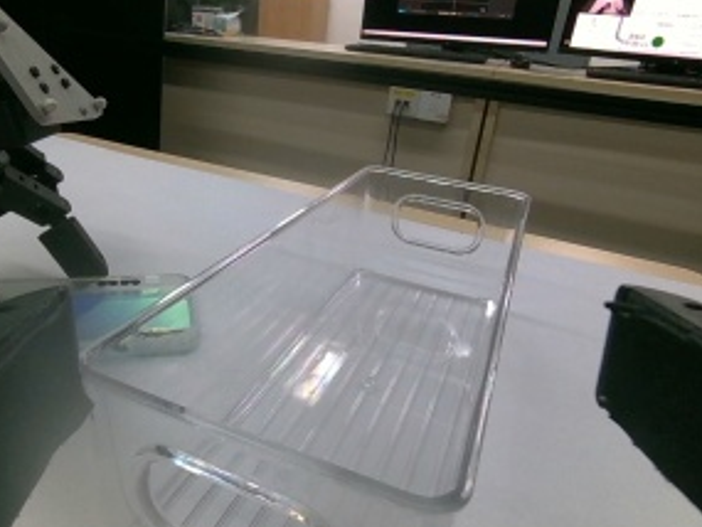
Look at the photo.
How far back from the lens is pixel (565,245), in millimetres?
534 millimeters
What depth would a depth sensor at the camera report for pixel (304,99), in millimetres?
1621 millimeters
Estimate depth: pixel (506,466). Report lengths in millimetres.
221 millimeters
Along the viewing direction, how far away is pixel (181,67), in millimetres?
1702 millimeters
